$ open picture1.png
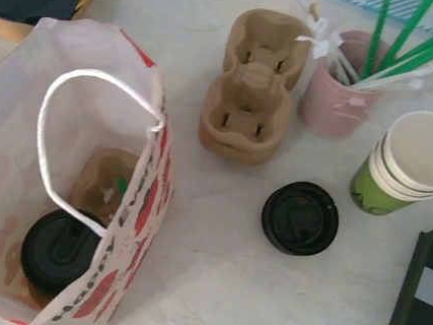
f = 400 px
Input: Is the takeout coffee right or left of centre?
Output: left
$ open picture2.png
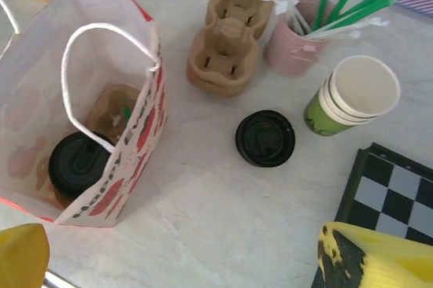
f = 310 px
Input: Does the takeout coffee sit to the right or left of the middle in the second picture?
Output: left
